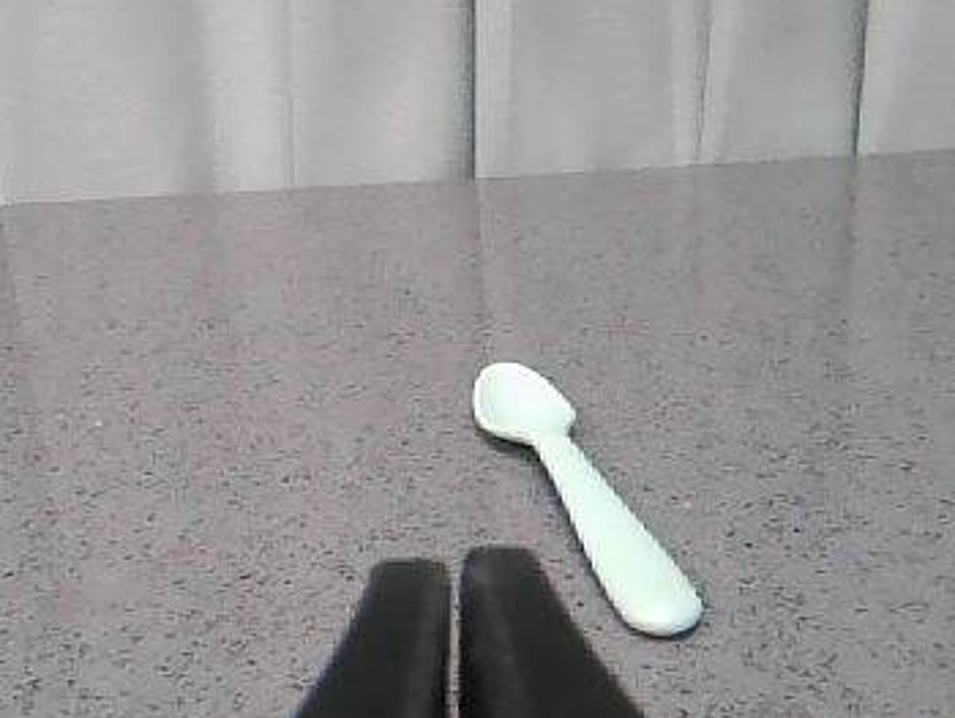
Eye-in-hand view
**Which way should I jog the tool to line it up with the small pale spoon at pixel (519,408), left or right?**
Right.

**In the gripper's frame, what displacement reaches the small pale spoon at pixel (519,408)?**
Right: 3.1 cm, down: 13.0 cm and forward: 31.4 cm.

